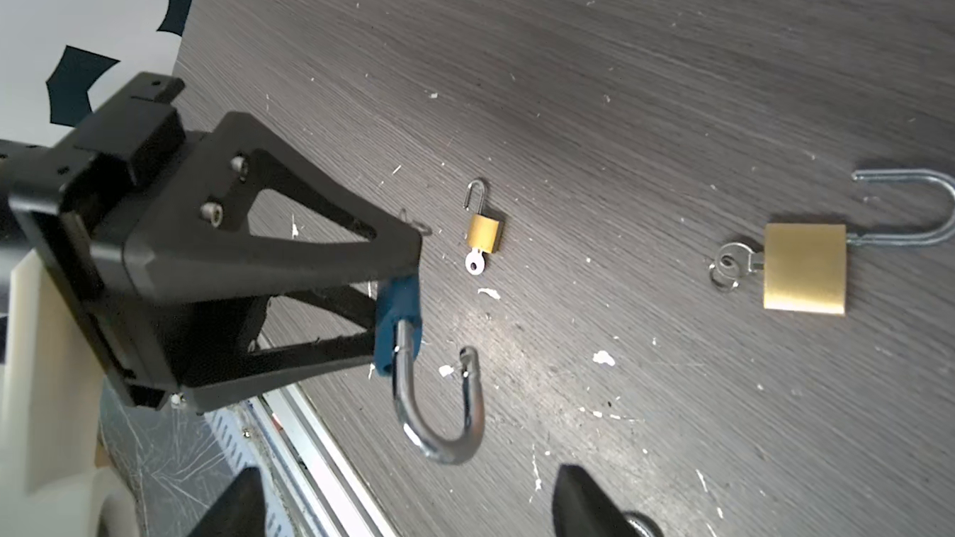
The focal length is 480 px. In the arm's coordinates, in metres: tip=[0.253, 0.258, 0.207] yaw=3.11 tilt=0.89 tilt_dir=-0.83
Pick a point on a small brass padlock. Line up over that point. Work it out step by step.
Small brass padlock: at (482, 235)
Spot straight below the gripper: (657, 361)
Error right in the image ≈ -0.093 m
Error up in the image ≈ 0.065 m
Image right, in the arm's axes = (cos(yaw), sin(yaw)) = (cos(3.11), sin(3.11)) = (-1.000, 0.032)
Image up, in the arm's axes = (-sin(yaw), cos(yaw)) = (-0.032, -1.000)
Move = error right · image right + error up · image up = -0.093 · (-1.000, 0.032) + 0.065 · (-0.032, -1.000) = (0.091, -0.068) m
Target = tip + move = (0.253, 0.258) + (0.091, -0.068) = (0.344, 0.190) m
Distance to move = √(0.091² + (-0.068)²) = 0.114 m
Already lined up (within 0.02 m)? 0.114 ≥ 0.02, so no
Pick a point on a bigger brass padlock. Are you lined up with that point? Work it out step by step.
Bigger brass padlock: at (804, 250)
Spot straight below the gripper: (657, 361)
Error right in the image ≈ 0.062 m
Error up in the image ≈ 0.050 m
Image right, in the arm's axes = (cos(yaw), sin(yaw)) = (cos(3.11), sin(3.11)) = (-1.000, 0.032)
Image up, in the arm's axes = (-sin(yaw), cos(yaw)) = (-0.032, -1.000)
Move = error right · image right + error up · image up = 0.062 · (-1.000, 0.032) + 0.050 · (-0.032, -1.000) = (-0.064, -0.048) m
Target = tip + move = (0.253, 0.258) + (-0.064, -0.048) = (0.189, 0.210) m
Distance to move = √((-0.064)² + (-0.048)²) = 0.080 m
Lined up (within 0.02 m)? 0.080 ≥ 0.02, so no
